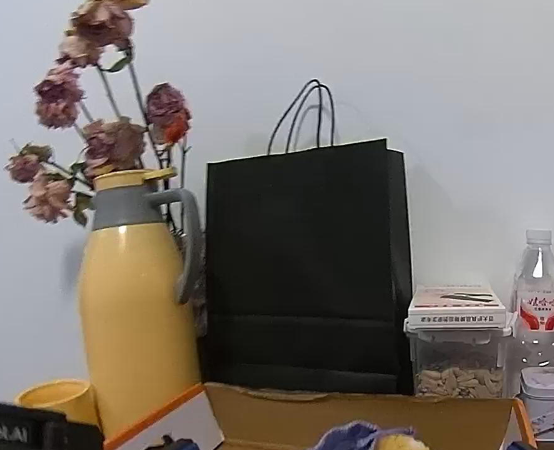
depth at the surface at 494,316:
40.3 centimeters.
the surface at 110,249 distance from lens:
49.7 centimeters.
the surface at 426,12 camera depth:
58.7 centimeters.
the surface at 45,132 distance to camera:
93.3 centimeters.
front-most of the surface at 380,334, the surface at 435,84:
The surface at 380,334.
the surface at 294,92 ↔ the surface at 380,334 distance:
37.5 centimeters.
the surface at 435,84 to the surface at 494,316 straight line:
33.3 centimeters.
